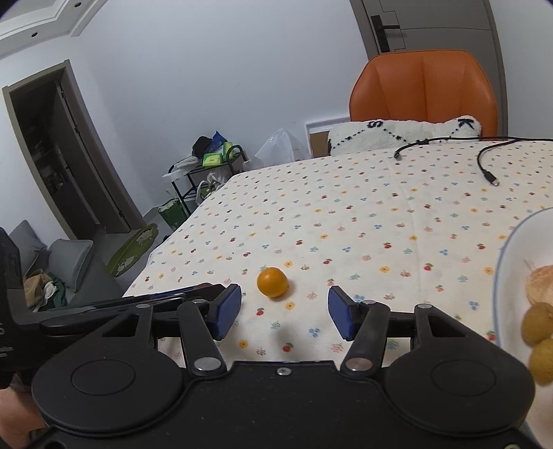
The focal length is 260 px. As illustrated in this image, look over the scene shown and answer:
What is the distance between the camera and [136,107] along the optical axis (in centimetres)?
184.4

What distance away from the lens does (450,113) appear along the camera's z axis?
1.945ft

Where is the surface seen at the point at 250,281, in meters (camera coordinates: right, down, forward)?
(-0.032, 0.049, 0.239)

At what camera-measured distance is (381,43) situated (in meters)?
1.119

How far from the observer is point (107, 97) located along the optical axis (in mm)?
1835

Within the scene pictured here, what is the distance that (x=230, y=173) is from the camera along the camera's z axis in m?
1.784

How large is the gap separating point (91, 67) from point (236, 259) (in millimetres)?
2858

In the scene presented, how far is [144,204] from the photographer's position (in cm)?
250.5

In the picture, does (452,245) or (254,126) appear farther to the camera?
(254,126)

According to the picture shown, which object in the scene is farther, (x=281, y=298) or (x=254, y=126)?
(x=254, y=126)

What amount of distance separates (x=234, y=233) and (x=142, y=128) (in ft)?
7.376

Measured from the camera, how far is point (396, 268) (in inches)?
7.69

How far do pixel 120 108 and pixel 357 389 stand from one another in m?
2.696

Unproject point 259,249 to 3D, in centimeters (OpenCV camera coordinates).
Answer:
(-2.7, 2.2, 27.5)

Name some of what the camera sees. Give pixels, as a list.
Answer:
- white bowl (512, 263)

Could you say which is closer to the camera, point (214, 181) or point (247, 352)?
point (247, 352)

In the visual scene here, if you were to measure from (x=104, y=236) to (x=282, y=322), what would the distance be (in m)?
3.492

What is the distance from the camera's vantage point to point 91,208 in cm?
258.5
